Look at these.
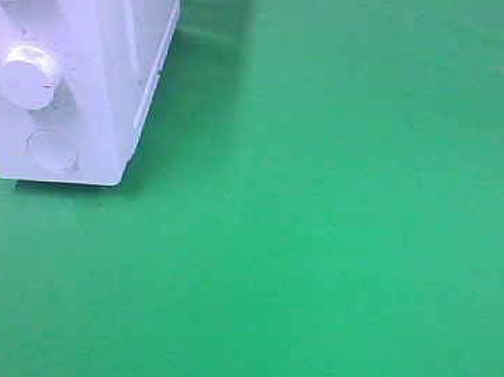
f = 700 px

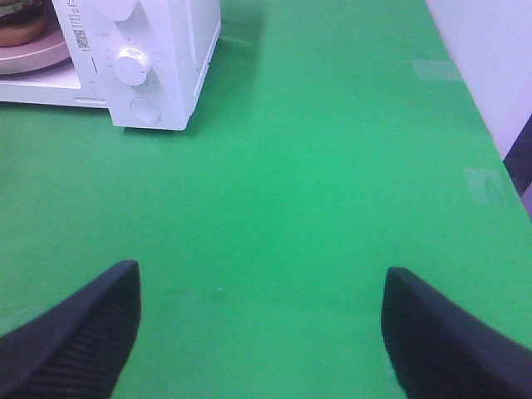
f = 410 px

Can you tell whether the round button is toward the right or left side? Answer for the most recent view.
left
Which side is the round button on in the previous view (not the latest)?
left
